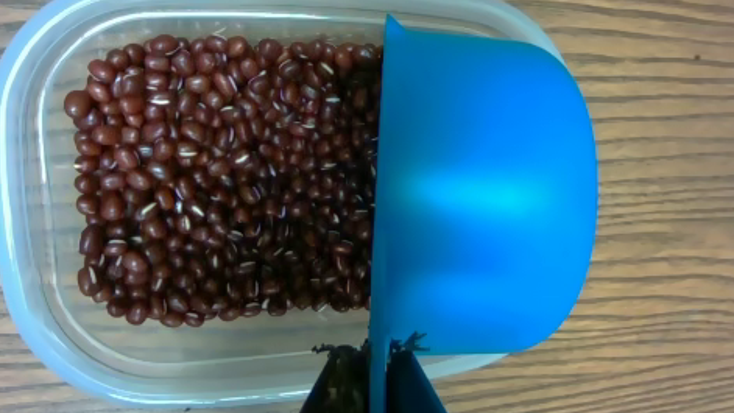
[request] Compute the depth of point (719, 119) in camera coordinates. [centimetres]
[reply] Around 25 centimetres.
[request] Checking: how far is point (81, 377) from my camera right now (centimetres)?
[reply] Around 13 centimetres.
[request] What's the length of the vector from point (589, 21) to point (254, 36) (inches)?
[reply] Around 6 inches.
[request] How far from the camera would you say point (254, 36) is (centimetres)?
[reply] Around 16 centimetres.
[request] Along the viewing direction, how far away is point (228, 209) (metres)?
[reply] Around 0.17 metres.
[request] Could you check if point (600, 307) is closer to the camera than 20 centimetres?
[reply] No.
